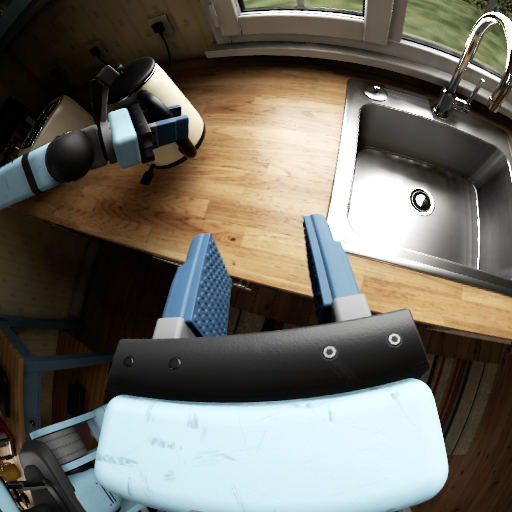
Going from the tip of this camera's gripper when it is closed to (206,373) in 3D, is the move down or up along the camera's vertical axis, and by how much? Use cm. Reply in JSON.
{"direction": "down", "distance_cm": 3.4}

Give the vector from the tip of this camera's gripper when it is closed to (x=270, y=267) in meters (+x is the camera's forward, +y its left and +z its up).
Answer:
(0.328, -0.023, -0.023)

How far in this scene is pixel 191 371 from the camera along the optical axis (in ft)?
0.20

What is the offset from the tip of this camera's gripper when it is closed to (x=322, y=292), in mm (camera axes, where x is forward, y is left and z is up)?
(-50, -18, -14)

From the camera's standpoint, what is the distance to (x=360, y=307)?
71mm

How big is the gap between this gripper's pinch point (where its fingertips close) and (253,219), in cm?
36.3

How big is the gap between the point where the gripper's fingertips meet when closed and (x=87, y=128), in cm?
32.3

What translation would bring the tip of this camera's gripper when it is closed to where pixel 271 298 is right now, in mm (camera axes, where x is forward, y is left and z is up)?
(1219, -81, -235)

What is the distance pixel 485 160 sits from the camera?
46.9 centimetres

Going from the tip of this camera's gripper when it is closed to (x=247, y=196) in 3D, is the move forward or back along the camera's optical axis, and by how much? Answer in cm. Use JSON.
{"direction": "forward", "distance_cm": 37.1}

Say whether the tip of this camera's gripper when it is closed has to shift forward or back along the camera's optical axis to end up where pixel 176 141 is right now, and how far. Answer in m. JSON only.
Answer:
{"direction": "forward", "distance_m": 0.226}

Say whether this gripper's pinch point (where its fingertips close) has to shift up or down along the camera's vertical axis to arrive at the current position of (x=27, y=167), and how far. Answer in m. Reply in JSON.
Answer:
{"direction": "up", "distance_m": 0.124}

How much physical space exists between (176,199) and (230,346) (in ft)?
1.72

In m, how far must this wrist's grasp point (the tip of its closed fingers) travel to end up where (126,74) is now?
0.41

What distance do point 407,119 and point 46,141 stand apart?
1.04 m

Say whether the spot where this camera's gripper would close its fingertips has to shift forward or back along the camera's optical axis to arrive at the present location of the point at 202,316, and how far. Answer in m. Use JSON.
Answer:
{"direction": "back", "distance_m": 0.037}

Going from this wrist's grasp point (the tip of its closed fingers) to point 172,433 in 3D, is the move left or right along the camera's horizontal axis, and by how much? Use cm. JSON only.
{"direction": "left", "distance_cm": 2.5}

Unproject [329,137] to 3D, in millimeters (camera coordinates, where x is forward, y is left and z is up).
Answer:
(500, -165, 266)

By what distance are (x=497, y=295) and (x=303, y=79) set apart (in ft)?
2.36

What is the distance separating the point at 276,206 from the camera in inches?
19.08
